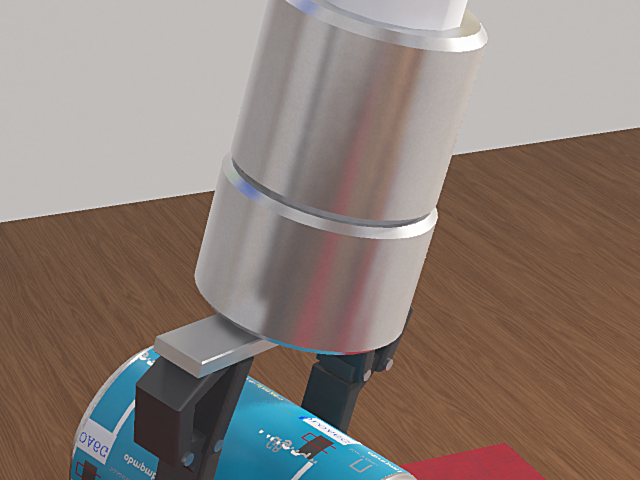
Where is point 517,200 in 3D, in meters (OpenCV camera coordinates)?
(0.526, -0.105, 4.384)

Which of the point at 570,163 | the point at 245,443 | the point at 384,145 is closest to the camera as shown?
the point at 384,145

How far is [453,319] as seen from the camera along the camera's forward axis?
365.4 centimetres

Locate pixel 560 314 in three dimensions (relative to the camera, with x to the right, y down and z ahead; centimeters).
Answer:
(53.5, 16.6, 366.7)

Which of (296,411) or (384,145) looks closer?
(384,145)

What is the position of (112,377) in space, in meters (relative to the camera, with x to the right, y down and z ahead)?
(-0.074, 0.049, 0.584)

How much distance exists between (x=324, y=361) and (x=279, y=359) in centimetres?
288.0

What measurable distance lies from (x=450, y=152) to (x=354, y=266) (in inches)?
1.89

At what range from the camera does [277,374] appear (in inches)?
134.19

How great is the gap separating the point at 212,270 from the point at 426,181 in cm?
7.6

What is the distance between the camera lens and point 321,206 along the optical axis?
19.92 inches

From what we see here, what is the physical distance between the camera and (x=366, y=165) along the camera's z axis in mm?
501

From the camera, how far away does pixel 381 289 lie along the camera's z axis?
0.52 metres

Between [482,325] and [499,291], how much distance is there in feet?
0.66

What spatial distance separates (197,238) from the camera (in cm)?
416.9

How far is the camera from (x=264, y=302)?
0.52 metres

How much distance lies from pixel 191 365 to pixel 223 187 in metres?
0.06

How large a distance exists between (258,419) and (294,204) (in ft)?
0.31

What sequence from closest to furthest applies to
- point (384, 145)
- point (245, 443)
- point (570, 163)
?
point (384, 145)
point (245, 443)
point (570, 163)

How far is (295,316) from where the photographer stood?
1.704ft

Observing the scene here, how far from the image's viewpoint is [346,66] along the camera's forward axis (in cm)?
48.8

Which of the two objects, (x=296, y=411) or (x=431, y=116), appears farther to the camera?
(x=296, y=411)
